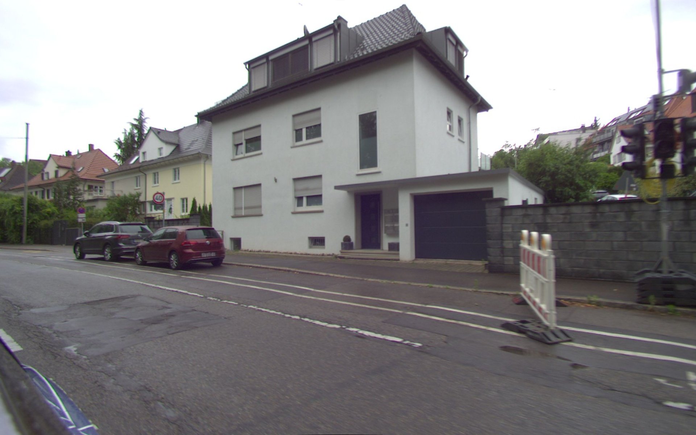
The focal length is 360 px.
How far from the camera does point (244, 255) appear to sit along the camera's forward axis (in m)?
16.4

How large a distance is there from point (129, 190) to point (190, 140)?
368 inches

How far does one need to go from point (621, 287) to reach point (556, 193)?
977cm

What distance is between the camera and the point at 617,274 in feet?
25.1

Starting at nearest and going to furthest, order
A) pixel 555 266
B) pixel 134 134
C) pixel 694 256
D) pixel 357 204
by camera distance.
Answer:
pixel 555 266, pixel 694 256, pixel 357 204, pixel 134 134

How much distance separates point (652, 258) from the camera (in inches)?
289

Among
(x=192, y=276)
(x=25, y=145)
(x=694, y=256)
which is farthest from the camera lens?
(x=25, y=145)

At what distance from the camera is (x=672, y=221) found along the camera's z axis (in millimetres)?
7120

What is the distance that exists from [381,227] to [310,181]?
4.04 metres

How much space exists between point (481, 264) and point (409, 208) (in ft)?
9.48

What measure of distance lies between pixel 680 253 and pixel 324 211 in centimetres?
1122

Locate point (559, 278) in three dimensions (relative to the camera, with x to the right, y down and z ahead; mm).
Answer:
(2764, 764, 4599)

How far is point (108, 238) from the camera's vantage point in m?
15.3

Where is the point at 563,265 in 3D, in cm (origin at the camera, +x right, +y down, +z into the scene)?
(283, 61, 462)

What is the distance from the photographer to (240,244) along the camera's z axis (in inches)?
757

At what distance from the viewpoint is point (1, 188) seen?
5731cm

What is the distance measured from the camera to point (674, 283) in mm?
5638

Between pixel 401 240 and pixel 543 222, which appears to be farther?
pixel 401 240

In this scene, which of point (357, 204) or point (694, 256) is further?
point (357, 204)

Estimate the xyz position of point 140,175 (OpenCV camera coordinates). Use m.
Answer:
(-20.77, -4.06, 37.16)

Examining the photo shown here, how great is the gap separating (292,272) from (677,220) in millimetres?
9196

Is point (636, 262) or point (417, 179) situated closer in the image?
point (636, 262)

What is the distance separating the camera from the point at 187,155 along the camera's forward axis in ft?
105
